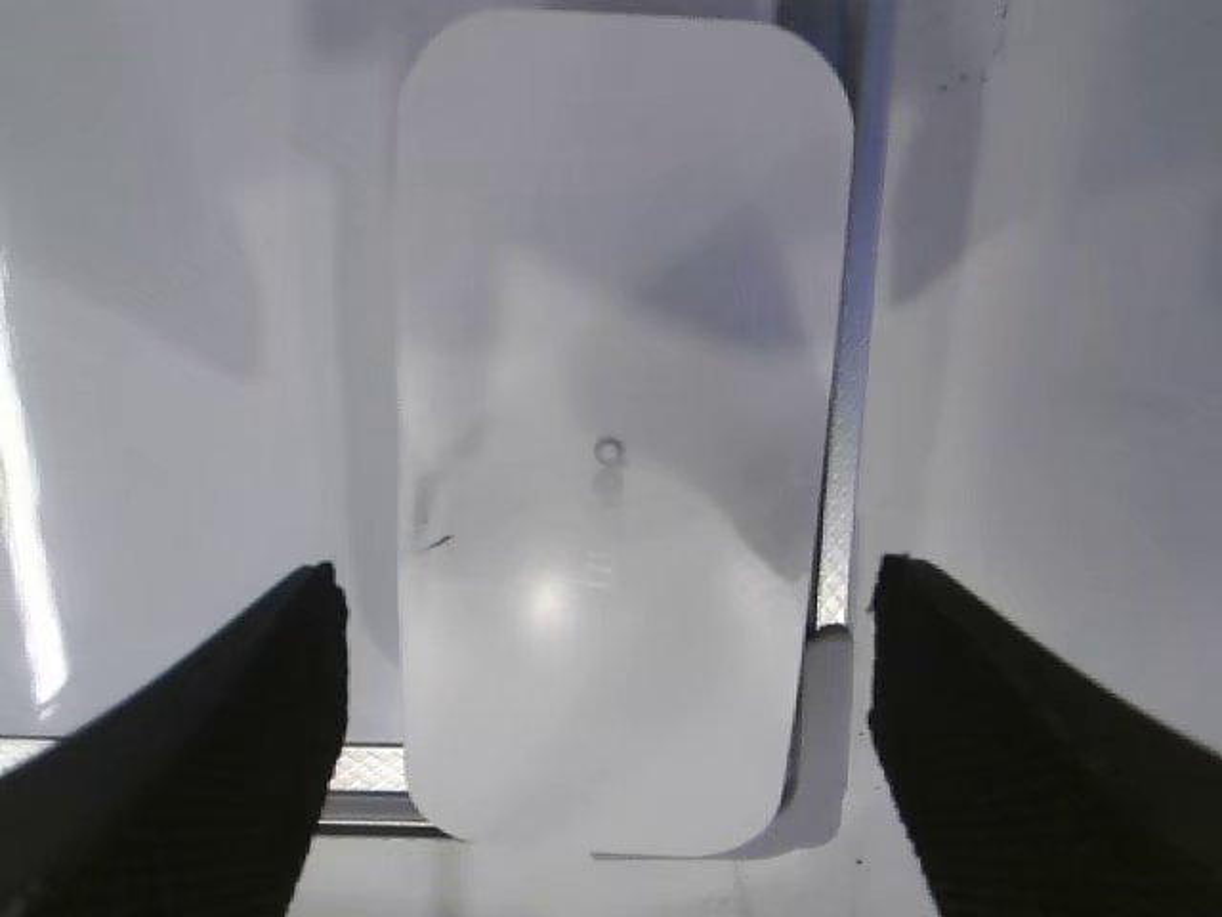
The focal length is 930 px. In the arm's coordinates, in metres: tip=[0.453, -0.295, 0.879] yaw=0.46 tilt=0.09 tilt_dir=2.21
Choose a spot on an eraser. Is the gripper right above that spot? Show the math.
Eraser: pixel (621, 423)
Spot straight below the gripper: (606, 564)
Error right in the picture ≈ 0.003 m
Error up in the picture ≈ 0.021 m
Picture right, in the arm's axes = (cos(yaw), sin(yaw)) = (cos(0.46), sin(0.46)) = (0.896, 0.444)
Picture up, in the arm's axes = (-sin(yaw), cos(yaw)) = (-0.444, 0.896)
Move = error right × picture right + error up × picture up = 0.003 × (0.896, 0.444) + 0.021 × (-0.444, 0.896) = (-0.007, 0.020) m
Target = tip + move = (0.453, -0.295) + (-0.007, 0.020) = (0.446, -0.275) m
Distance to move = √((-0.007)² + 0.020²) = 0.021 m
Lined up (within 0.02 m)? 0.021 ≥ 0.02, so no
